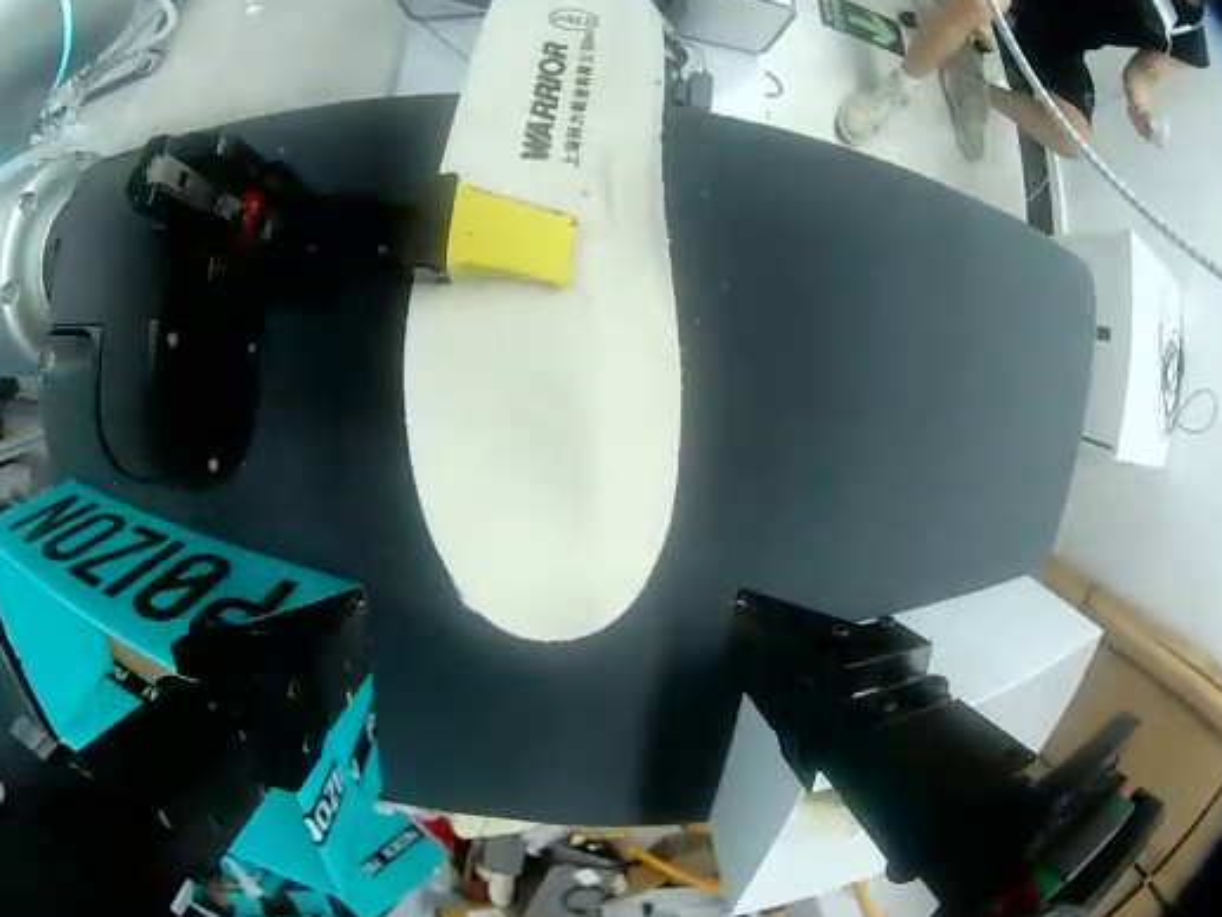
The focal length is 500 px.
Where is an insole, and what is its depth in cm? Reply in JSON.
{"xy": [542, 315], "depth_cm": 14.3}
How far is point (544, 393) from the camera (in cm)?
14.5
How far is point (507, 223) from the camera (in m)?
0.13
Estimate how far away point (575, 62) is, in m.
0.14
